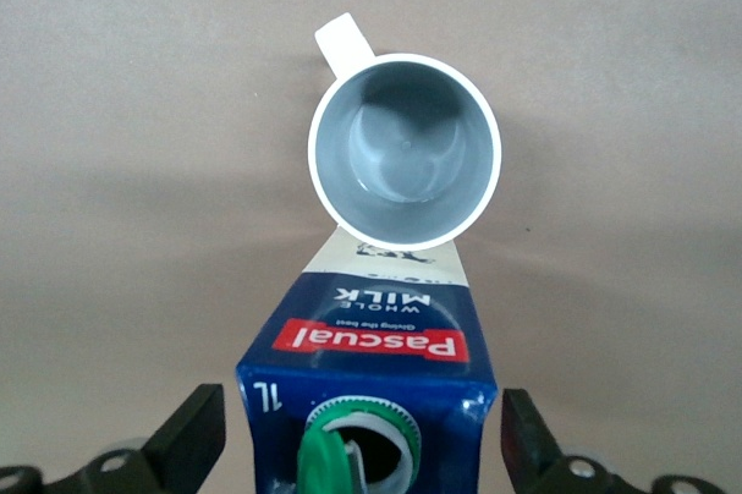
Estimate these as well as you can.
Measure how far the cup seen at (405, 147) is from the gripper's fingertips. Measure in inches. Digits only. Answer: 7
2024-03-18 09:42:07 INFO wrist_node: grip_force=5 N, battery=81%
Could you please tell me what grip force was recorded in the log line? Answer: The recorded grip force was 5 N.
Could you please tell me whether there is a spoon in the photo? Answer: No, there is no spoon in view.
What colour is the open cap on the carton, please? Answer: Bright green
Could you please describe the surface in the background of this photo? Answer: It is a plain, brownish-grey surface with some soft shadows on it.
